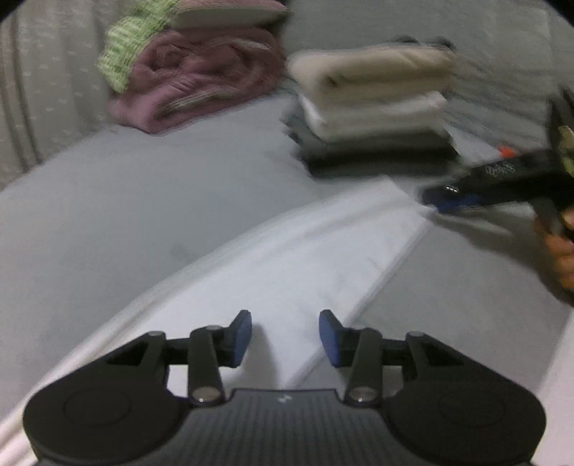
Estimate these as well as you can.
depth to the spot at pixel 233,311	0.175 m.
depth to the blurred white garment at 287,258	0.209 m.
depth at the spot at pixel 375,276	0.186 m.
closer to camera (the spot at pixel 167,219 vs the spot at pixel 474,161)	The spot at pixel 167,219.
